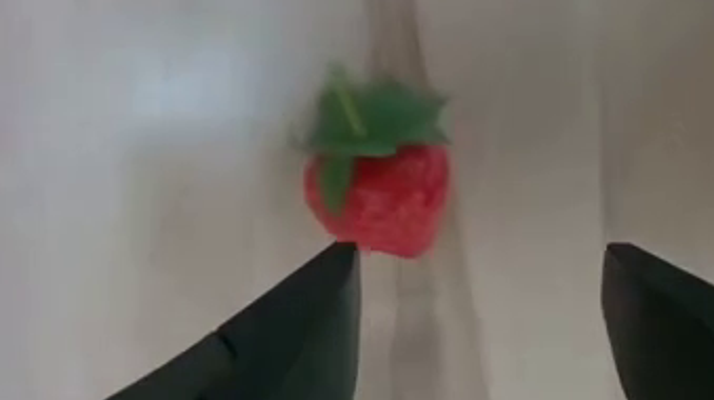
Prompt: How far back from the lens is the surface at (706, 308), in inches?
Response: Approximately 3.1 inches

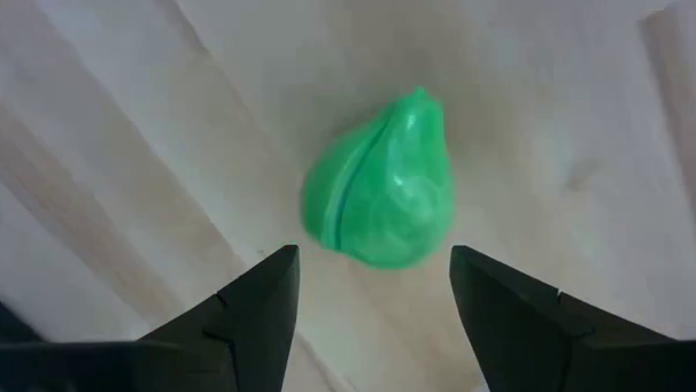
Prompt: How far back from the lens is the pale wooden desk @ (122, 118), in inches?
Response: Approximately 6.1 inches

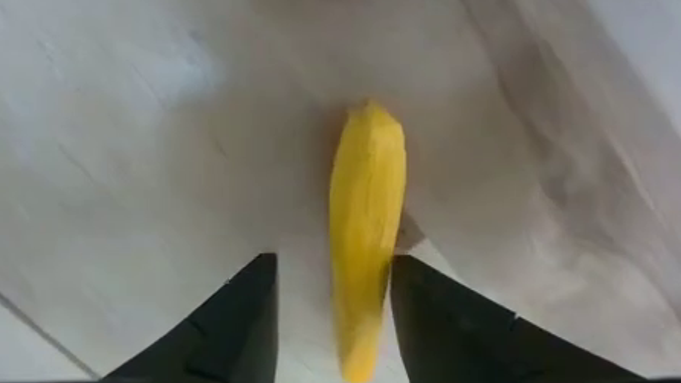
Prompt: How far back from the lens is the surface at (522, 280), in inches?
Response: Approximately 5.0 inches

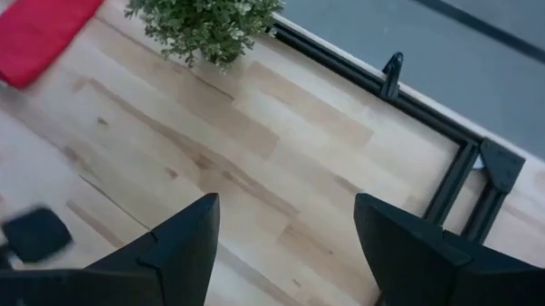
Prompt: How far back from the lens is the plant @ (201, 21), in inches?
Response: Approximately 13.2 inches

